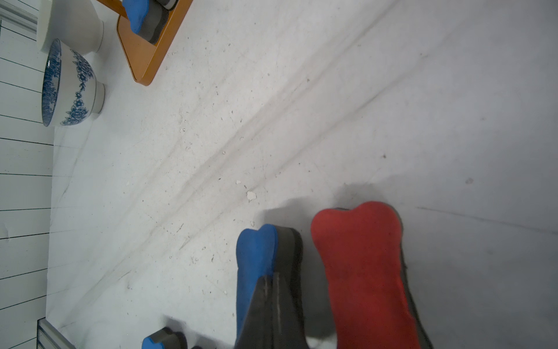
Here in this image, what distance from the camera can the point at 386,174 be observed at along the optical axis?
0.096 m

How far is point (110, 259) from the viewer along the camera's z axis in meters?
0.264

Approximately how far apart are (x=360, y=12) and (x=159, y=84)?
217mm

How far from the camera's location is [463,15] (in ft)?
0.277

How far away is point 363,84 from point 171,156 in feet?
0.602

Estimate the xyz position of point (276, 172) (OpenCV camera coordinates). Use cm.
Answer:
(0.3, -0.1, 13.1)

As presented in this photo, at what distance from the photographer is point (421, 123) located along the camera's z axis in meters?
0.090

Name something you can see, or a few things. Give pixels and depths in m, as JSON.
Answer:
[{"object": "loose blue eraser", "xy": [257, 250], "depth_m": 0.095}, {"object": "loose red eraser", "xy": [362, 272], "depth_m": 0.079}]

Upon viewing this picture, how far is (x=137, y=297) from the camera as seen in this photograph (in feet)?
0.717

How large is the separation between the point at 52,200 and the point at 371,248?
70.6 centimetres

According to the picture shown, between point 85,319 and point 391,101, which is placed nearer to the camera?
point 391,101

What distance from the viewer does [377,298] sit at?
0.075 metres

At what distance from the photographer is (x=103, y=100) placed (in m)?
0.323

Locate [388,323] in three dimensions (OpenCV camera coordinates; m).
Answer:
(0.043, 0.051, 0.072)

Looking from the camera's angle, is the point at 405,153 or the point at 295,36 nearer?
the point at 405,153

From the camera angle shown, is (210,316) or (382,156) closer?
(382,156)

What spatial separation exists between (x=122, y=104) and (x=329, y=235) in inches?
12.97

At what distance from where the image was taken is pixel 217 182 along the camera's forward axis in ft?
0.529
